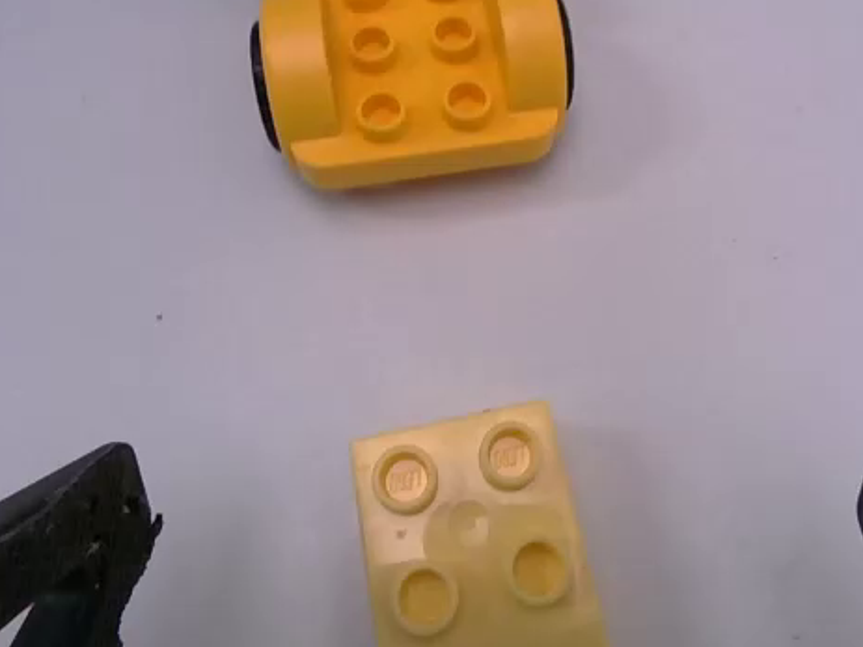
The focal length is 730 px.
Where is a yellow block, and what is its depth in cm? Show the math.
Pixel: (470, 534)
Opposite edges: (365, 563), (576, 527)
Size in pixels = sqrt((576 - 365)^2 + (563 - 527)^2) = 214 px
Real size ≈ 3.1 cm
Depth = focal length * real size / size in pixels = 730 * 3.1 / 214 = 10.6 cm
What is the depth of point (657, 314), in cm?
14.3
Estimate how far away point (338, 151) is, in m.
0.134
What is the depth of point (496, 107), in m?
0.138
